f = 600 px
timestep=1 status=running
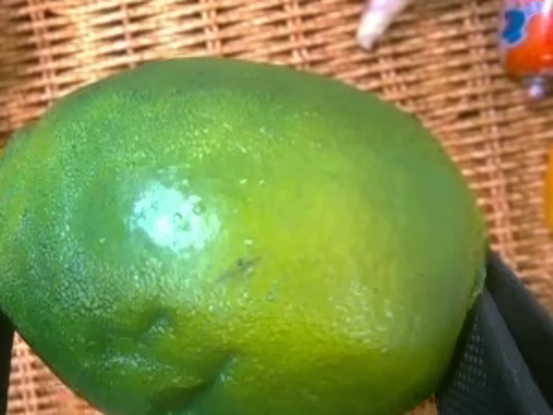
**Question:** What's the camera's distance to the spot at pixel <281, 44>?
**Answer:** 21.5 centimeters, roughly.

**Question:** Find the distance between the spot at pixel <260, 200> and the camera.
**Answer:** 7.9 centimeters or so.

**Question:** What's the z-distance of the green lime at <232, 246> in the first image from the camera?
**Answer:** It's 7.7 centimeters away.

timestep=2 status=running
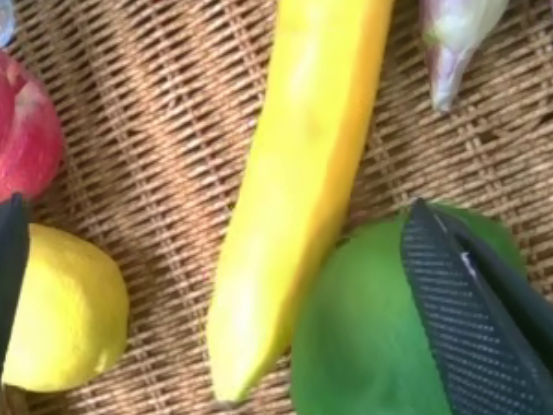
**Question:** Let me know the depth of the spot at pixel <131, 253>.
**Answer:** The camera is 24.1 centimeters from the spot at pixel <131, 253>.

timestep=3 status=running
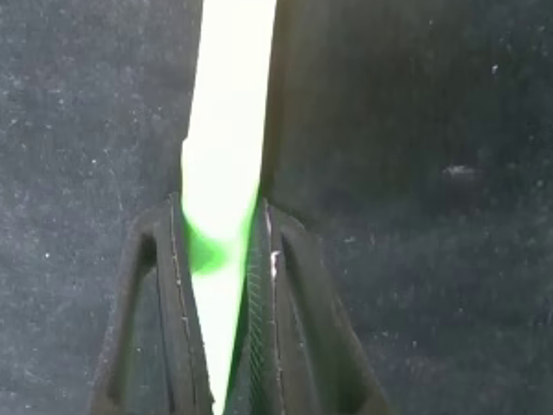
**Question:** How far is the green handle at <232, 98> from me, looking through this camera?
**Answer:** Looks like 11.0 centimeters.

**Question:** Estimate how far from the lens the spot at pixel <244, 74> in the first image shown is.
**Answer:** Roughly 9.3 centimeters.

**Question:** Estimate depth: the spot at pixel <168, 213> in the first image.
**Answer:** Its depth is about 7.8 centimeters.

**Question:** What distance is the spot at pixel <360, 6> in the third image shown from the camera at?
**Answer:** That's 10.9 centimeters.

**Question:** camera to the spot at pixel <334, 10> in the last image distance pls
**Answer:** Approximately 10.9 centimeters.

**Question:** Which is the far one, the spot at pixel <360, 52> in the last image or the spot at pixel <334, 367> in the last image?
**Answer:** The farther one is the spot at pixel <360, 52> in the last image.

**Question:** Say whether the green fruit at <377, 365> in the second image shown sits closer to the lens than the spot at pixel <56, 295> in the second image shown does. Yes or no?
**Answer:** Yes.

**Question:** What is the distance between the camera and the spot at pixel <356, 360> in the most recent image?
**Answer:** 8.9 centimeters, roughly.

